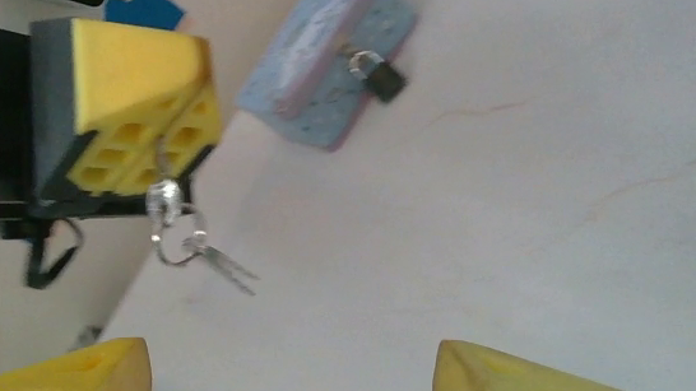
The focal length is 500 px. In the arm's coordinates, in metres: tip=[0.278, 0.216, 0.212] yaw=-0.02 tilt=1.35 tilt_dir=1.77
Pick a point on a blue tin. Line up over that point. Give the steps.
Blue tin: pixel (314, 70)
Where the gripper would land: below the image
Offset right in the image ≈ -0.096 m
Offset up in the image ≈ 0.362 m
Image right, in the arm's axes = (cos(yaw), sin(yaw)) = (cos(-0.02), sin(-0.02)) = (1.000, -0.020)
Image up, in the arm's axes = (-sin(yaw), cos(yaw)) = (0.020, 1.000)
Move = offset right × image right + offset up × image up = -0.096 × (1.000, -0.020) + 0.362 × (0.020, 1.000) = (-0.089, 0.364) m
Target = tip + move = (0.278, 0.216) + (-0.089, 0.364) = (0.189, 0.580) m
Distance to move = √((-0.089)² + 0.364²) = 0.375 m
Lined up to begin with (within 0.02 m)? 0.375 ≥ 0.02, so no
